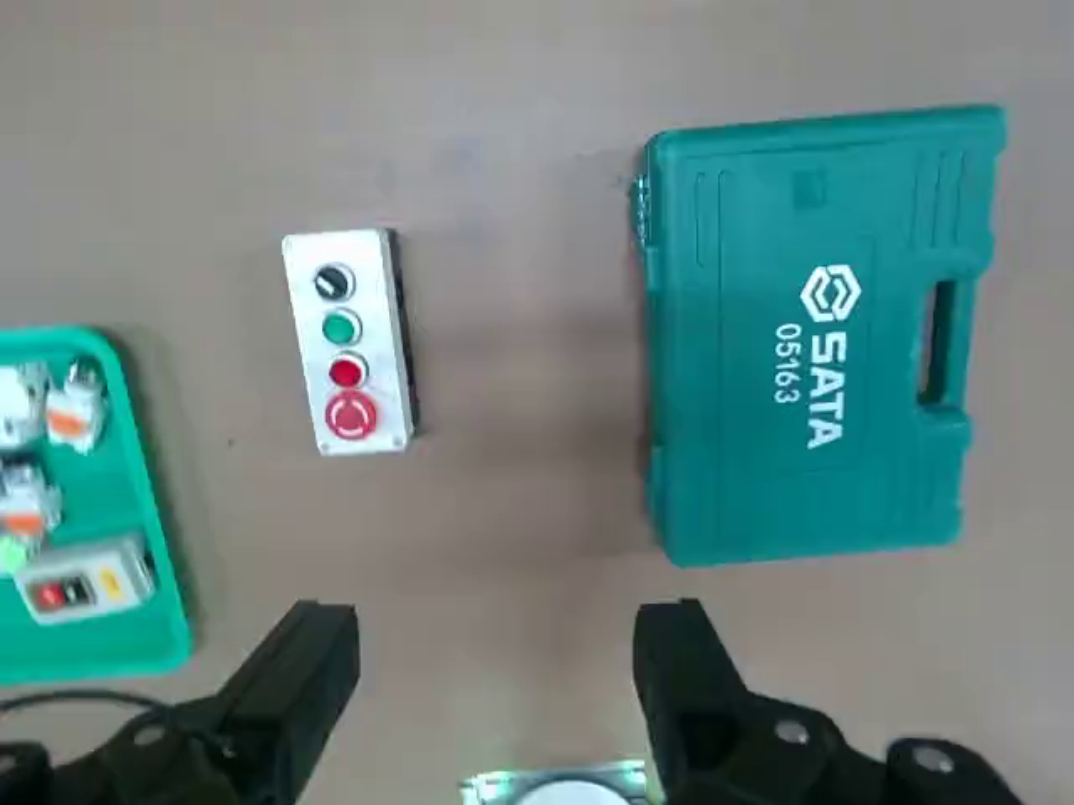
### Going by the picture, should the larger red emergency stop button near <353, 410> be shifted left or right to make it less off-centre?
right

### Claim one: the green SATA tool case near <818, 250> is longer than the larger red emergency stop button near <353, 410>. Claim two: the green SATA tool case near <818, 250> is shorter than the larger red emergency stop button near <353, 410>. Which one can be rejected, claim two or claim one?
claim two

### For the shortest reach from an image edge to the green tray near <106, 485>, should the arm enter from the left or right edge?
left

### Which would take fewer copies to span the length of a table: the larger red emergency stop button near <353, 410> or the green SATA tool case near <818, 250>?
the green SATA tool case

